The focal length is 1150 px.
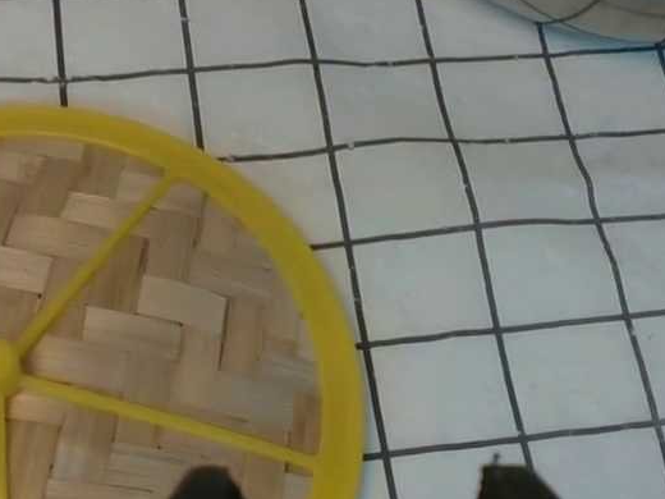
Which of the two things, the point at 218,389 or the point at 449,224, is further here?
the point at 449,224

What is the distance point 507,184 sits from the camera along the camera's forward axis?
1.355ft

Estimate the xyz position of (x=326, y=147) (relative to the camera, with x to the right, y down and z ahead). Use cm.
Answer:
(-0.2, -3.6, 41.2)

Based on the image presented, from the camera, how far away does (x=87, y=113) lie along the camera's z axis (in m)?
0.39

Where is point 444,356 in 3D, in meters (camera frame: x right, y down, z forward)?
(0.037, 0.035, 0.379)

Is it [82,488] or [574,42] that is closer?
[82,488]

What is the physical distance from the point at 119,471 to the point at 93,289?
0.187 feet

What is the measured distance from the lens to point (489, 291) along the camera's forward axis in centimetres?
39.2

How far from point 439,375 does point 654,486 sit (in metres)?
0.08

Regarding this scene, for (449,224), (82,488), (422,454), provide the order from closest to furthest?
(82,488), (422,454), (449,224)

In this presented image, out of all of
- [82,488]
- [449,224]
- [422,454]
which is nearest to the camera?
[82,488]

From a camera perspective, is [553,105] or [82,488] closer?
[82,488]

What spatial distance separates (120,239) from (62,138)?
47 mm

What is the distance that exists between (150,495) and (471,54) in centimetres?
21.2

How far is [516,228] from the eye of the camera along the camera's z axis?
15.94 inches

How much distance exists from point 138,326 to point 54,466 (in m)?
0.05

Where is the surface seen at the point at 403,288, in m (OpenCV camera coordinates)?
(0.024, 0.013, 0.389)

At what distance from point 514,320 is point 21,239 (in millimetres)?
163

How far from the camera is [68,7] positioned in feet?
1.40

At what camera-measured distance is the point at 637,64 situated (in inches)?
17.54

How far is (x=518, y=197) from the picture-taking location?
41.1 cm

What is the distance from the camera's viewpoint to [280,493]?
1.096 ft

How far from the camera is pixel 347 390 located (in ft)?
1.16
